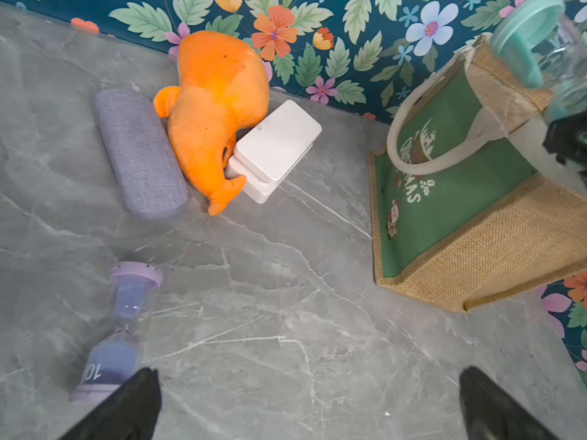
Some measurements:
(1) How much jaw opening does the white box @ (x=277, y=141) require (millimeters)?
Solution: 69
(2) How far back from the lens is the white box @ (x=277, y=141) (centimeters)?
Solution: 39.5
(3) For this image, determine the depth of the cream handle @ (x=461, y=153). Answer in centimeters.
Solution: 32.6
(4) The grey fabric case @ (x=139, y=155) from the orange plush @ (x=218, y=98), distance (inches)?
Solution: 4.2
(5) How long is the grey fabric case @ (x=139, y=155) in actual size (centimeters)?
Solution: 15.5
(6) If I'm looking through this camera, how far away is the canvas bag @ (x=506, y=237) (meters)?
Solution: 0.326
